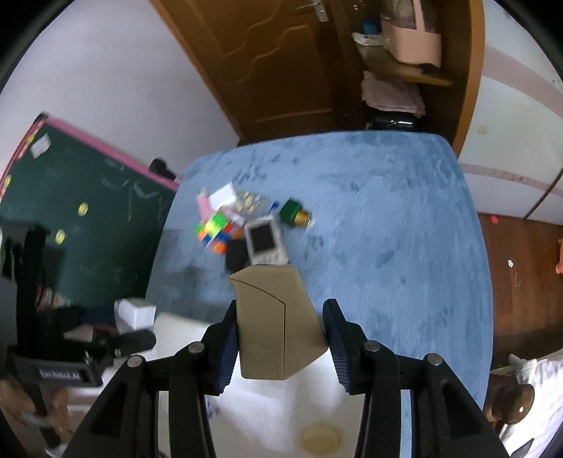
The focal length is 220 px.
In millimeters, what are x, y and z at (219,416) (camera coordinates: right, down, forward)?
(-107, 272, 265)

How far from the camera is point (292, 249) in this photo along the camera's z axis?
34.2 cm

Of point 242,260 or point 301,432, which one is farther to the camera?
point 242,260

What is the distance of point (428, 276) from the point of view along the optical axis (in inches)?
10.23

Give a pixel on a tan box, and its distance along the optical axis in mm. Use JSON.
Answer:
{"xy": [278, 317], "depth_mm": 97}

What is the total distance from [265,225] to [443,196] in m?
0.312

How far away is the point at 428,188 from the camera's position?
306 mm

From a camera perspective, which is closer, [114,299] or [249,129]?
[114,299]

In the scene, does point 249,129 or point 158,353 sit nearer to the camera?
point 158,353

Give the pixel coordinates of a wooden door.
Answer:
(274,60)

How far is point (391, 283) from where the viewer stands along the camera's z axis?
0.276 meters

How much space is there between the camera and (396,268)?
281 mm

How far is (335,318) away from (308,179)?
0.332 m

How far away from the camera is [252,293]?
0.324 feet

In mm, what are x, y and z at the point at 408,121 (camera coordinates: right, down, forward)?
(534, -549, 707)

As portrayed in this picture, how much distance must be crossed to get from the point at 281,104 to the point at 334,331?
141.7cm

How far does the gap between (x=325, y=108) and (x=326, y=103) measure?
0.118 feet

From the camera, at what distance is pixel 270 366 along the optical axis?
95mm

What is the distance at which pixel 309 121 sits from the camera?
125.0cm
